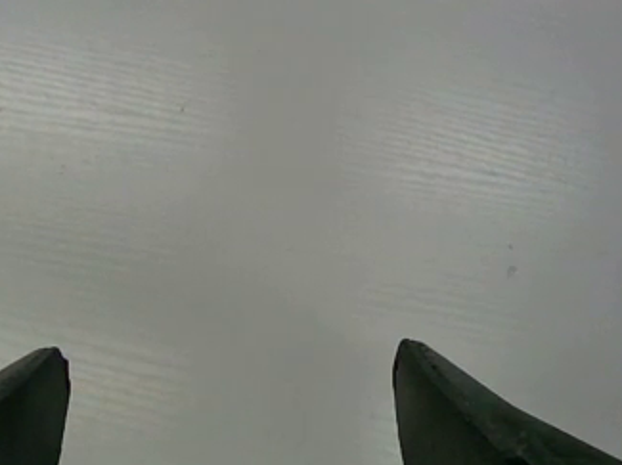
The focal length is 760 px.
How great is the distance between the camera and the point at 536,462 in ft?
0.29

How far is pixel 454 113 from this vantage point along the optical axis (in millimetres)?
345

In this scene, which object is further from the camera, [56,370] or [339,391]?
[339,391]

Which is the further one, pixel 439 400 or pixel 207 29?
pixel 207 29

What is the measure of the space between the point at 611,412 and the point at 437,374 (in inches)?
10.34

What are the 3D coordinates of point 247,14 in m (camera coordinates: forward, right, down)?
(0.341, -0.029, -0.098)

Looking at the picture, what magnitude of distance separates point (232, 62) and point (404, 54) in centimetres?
7.7

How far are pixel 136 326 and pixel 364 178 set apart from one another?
0.12m

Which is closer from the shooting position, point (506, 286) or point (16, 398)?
point (16, 398)

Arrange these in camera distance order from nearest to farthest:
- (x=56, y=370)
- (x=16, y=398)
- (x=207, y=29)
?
(x=16, y=398) → (x=56, y=370) → (x=207, y=29)

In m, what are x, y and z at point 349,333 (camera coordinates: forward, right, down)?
(0.349, 0.017, 0.047)

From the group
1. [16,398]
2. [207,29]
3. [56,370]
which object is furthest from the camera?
[207,29]

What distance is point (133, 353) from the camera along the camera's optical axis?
1.141 feet

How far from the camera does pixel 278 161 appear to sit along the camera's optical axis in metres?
0.34

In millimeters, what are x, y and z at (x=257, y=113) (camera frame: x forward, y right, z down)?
(344, -25, -53)

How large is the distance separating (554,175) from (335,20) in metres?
0.12

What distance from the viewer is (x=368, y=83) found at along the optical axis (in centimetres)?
34.4

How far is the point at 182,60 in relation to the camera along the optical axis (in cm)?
34.2

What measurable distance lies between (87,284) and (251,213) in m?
0.08

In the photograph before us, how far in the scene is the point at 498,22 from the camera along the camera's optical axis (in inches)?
13.52

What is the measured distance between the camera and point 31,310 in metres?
0.35

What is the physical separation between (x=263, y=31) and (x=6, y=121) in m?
0.12

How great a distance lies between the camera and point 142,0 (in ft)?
1.12
